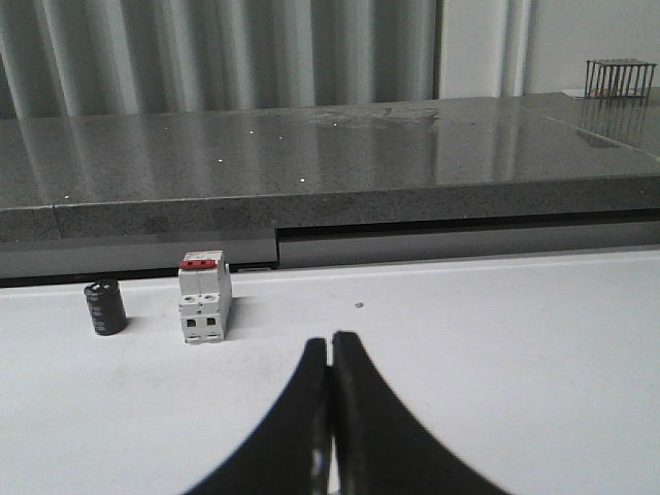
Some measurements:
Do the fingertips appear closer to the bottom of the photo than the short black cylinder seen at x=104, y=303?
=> Yes
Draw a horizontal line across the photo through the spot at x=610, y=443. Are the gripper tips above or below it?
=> Above
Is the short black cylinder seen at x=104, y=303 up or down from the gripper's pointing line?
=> Down
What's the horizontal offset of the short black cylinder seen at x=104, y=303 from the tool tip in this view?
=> Left 21.0 centimetres
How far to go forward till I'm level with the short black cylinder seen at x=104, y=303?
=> 32.0 centimetres
